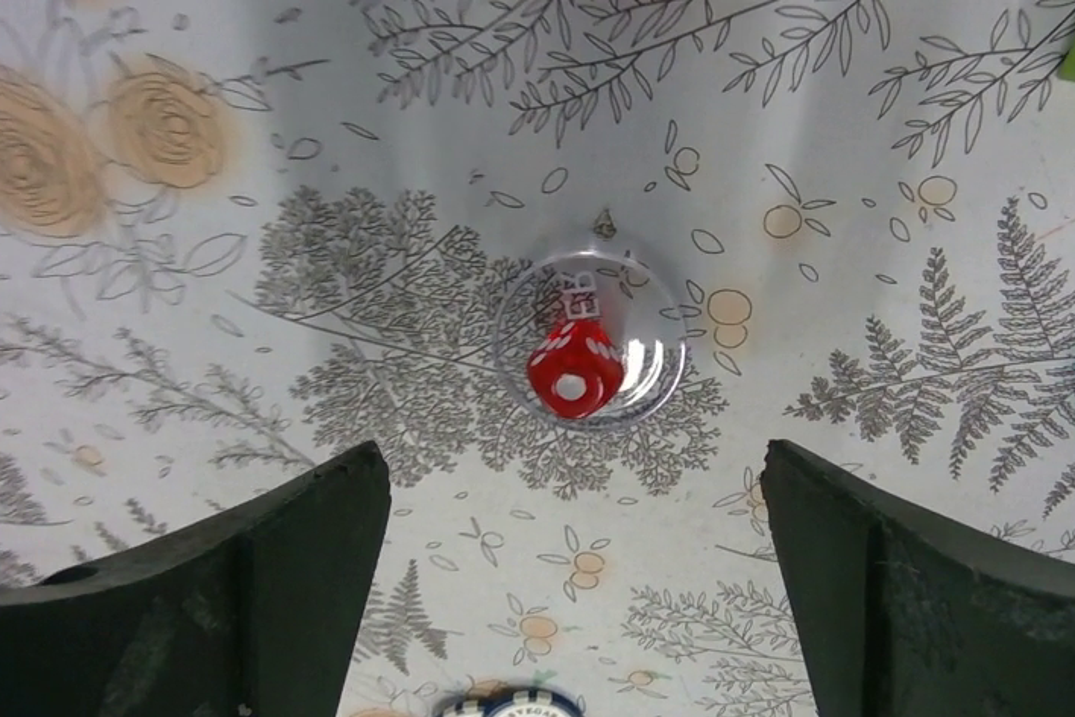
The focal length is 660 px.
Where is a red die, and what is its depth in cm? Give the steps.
Pixel: (574, 363)
Endpoints: (538, 395), (611, 344)
Span in pixels = √((611 − 538)² + (395 − 344)²) = 89 px
True span ≈ 2.1 cm
Depth = focal length × true span ÷ span in pixels = 660 × 2.1 ÷ 89 = 15.6 cm
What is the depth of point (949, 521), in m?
0.095
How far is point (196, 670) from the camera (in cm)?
7.5
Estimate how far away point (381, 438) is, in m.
0.194
